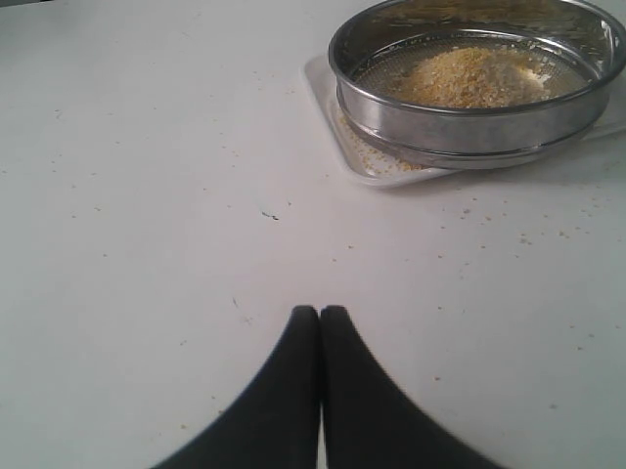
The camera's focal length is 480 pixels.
> For someone looking through this camera's viewfinder, is the sieve on their left or right?
right
> To push the sieve out of the shot without it ever being centred, should the camera turn left or right?
left
